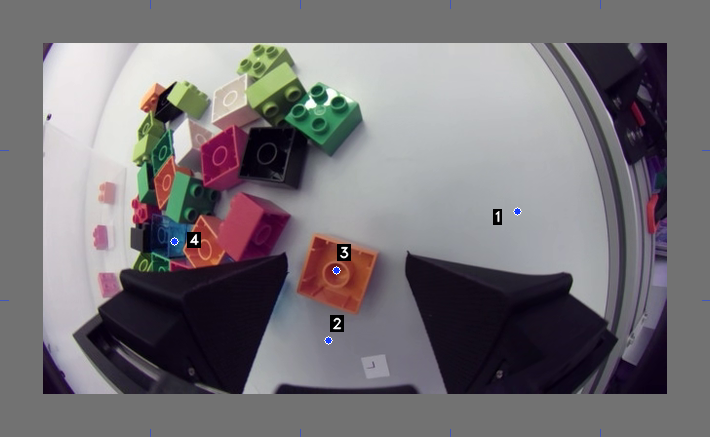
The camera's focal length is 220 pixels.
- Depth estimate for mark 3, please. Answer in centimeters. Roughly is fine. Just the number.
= 10
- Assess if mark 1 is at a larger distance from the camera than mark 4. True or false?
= false
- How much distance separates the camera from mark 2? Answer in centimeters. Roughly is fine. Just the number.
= 12
